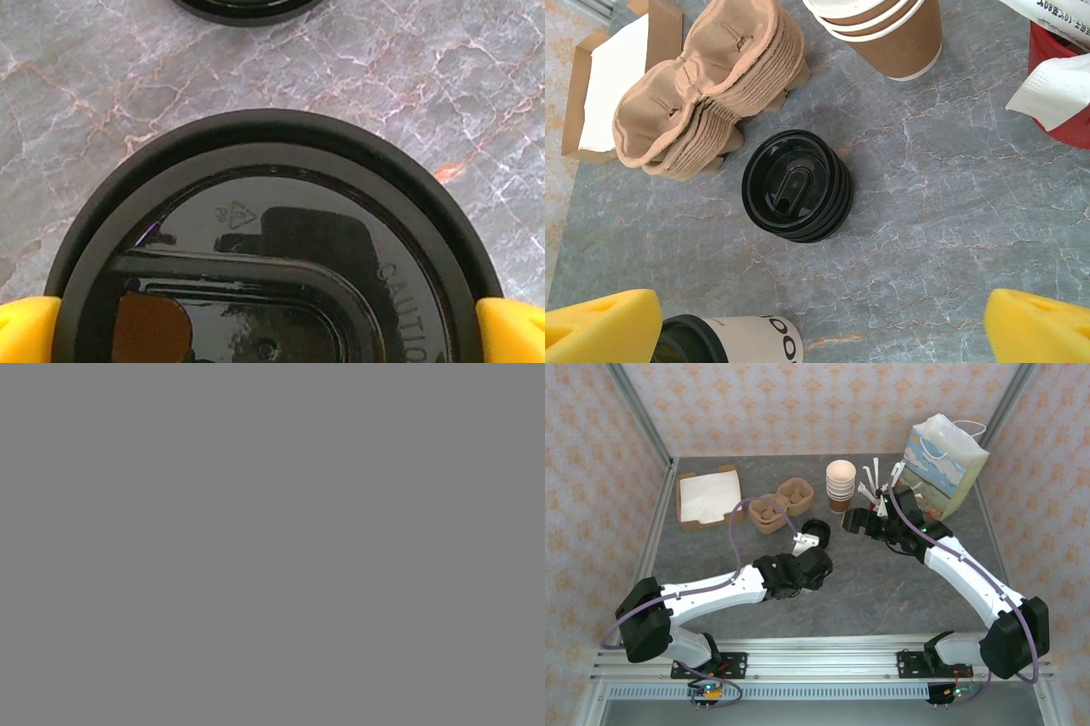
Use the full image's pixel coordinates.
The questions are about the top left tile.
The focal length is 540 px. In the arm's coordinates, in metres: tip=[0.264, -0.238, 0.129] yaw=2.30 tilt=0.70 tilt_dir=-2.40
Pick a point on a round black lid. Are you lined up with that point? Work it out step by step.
Round black lid: at (268, 250)
Spot straight below the gripper: (267, 325)
Offset right in the picture ~ 0.001 m
Offset up in the picture ~ 0.013 m
Picture right, in the arm's axes = (cos(yaw), sin(yaw)) = (cos(2.30), sin(2.30)) = (-0.666, 0.746)
Picture up, in the arm's axes = (-sin(yaw), cos(yaw)) = (-0.746, -0.666)
Move = offset right * picture right + offset up * picture up = 0.001 * (-0.666, 0.746) + 0.013 * (-0.746, -0.666) = (-0.010, -0.008) m
Goal = tip + move = (0.264, -0.238) + (-0.010, -0.008) = (0.254, -0.246) m
Distance to move = sqrt((-0.010)**2 + (-0.008)**2) = 0.013 m
Lined up (within 0.02 m)? 0.013 < 0.02, so yes
